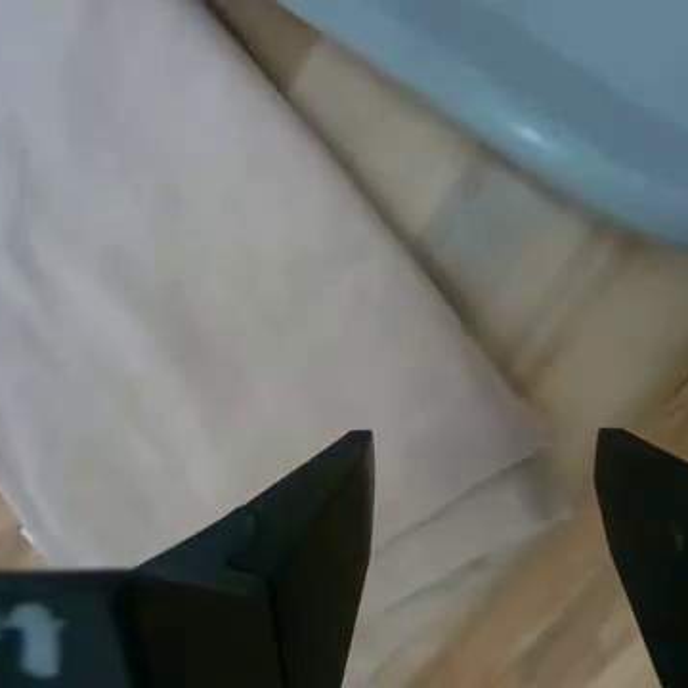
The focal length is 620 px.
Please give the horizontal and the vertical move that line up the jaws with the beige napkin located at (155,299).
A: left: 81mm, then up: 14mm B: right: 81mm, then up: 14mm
A
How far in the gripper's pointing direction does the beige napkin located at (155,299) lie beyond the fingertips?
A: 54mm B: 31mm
A
